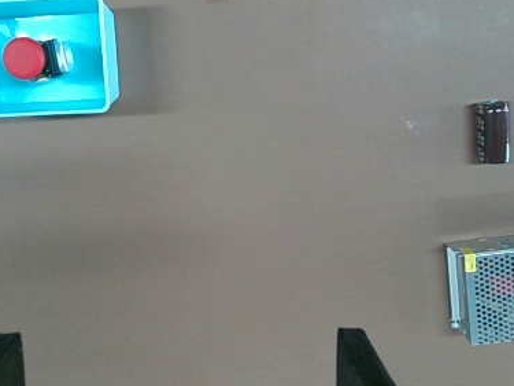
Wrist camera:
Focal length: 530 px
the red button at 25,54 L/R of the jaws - Left.
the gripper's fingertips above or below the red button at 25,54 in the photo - Below.
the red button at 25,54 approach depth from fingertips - 33 centimeters.
